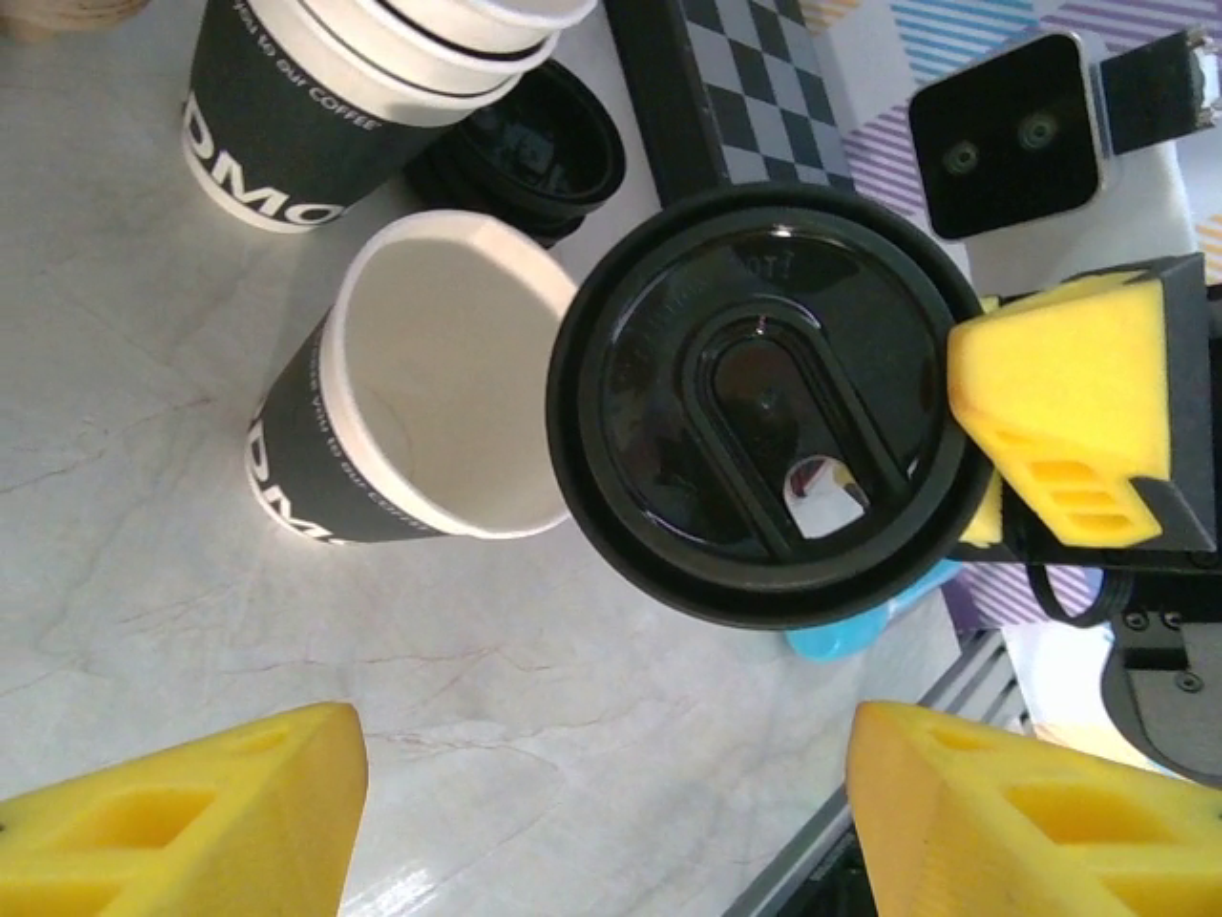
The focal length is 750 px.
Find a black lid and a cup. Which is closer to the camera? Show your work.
Black lid: at (753, 344), depth ≈ 13.9 cm
Cup: at (371, 467), depth ≈ 17.6 cm
Depths: 13.9 < 17.6
Closer to the camera: black lid
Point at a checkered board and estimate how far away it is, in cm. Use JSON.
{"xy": [745, 115], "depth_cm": 46.1}
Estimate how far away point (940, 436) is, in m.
0.132
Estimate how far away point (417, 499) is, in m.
0.176
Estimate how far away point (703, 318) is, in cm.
13.9
